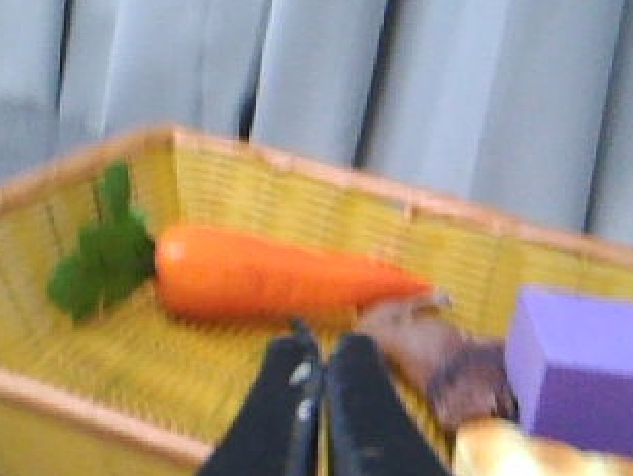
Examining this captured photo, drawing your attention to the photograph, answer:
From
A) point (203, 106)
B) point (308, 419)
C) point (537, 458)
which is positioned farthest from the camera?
point (203, 106)

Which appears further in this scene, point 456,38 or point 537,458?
point 456,38

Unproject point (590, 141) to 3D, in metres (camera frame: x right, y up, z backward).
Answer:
(0.178, 0.063, -0.652)

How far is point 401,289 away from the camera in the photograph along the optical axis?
50.1 cm

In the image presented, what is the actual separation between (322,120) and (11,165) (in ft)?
0.682

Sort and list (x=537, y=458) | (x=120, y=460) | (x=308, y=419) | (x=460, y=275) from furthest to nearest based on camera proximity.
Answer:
(x=460, y=275) → (x=537, y=458) → (x=120, y=460) → (x=308, y=419)

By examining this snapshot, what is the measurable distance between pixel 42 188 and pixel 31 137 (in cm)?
27.3

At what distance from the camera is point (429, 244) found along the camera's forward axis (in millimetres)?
529

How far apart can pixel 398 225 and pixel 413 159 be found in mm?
180

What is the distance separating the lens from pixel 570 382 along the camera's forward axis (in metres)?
0.399

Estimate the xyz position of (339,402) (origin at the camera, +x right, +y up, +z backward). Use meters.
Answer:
(0.002, -0.015, -0.098)

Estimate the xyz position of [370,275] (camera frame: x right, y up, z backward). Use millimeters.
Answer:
(26, -18, -498)

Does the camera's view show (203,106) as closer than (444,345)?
No

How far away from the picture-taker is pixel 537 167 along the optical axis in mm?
660

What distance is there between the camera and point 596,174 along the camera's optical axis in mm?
674

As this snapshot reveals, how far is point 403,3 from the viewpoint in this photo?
0.679m

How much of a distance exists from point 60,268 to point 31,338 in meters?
0.033

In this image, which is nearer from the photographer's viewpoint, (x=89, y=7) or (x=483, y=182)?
(x=483, y=182)

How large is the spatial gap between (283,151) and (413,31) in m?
0.123

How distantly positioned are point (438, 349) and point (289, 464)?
1.221 ft

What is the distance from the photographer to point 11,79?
77.2 centimetres

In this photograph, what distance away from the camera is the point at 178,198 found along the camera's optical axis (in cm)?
55.5

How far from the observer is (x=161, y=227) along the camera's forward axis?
539mm
